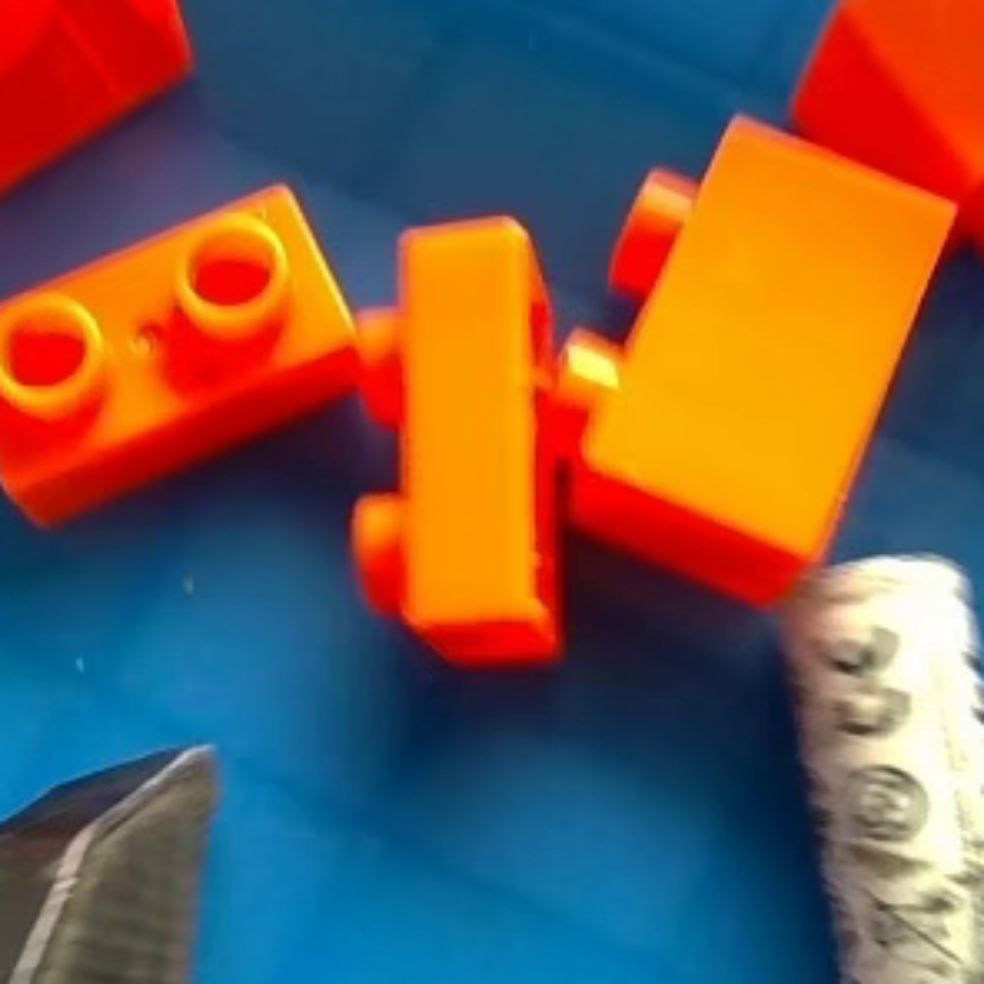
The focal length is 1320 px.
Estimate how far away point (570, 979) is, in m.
0.109
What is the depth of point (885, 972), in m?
0.099
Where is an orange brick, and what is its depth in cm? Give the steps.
Location: (759, 367)
Edge pixels: (649, 558), (820, 153)
Size in pixels = √((820 - 649)² + (558 - 153)²) = 440 px
Real size ≈ 3.5 cm
Depth = focal length × real size / size in pixels = 1320 × 3.5 / 440 = 10.5 cm
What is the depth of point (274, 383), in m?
0.109
